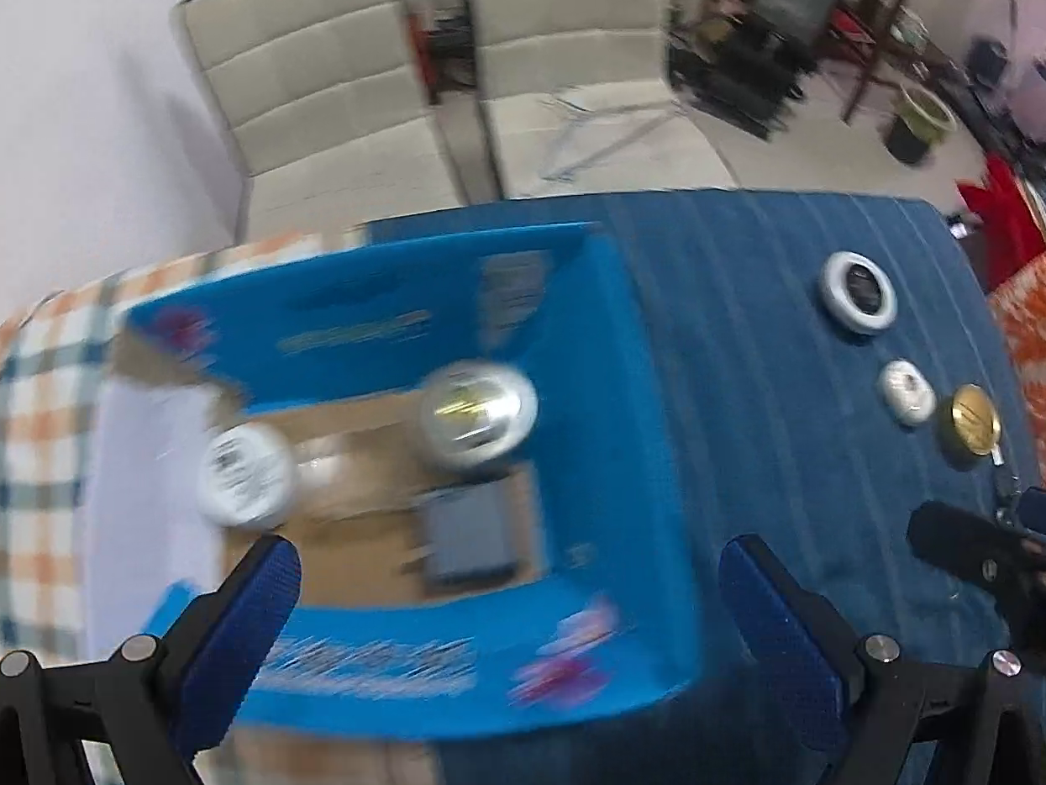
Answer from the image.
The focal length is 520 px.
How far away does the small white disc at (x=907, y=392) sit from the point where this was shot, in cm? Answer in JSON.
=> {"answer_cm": 31.8}
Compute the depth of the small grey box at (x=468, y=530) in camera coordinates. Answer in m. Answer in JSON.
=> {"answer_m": 0.290}
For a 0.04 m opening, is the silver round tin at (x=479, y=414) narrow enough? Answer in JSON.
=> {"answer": false}
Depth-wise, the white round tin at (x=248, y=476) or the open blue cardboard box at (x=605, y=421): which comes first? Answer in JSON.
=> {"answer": "open blue cardboard box"}
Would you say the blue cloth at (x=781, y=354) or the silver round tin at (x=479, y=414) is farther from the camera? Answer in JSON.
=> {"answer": "blue cloth"}
